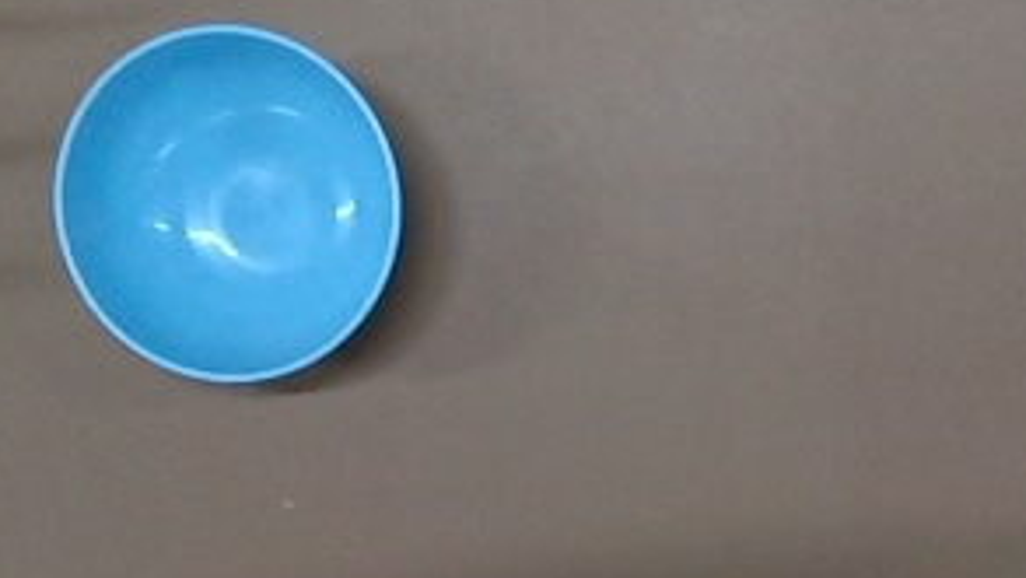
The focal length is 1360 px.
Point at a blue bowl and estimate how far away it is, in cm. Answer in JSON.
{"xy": [229, 197], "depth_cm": 55.2}
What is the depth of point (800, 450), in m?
0.57
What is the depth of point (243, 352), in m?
0.55
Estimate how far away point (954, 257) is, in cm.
55.6
